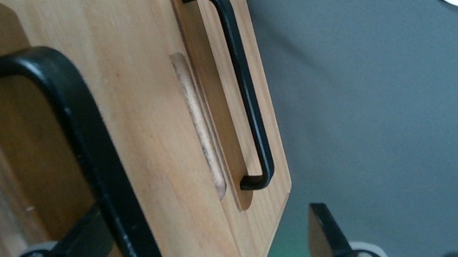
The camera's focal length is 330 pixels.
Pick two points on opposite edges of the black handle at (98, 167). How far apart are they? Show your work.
Physical size ≈ 9.6 cm
Endpoints: (17, 52), (160, 253)
Size in the image = √((160 − 17)² + (253 − 52)²) = 247 px
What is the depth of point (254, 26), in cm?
36.8
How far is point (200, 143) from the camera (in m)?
0.245
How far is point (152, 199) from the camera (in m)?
0.187
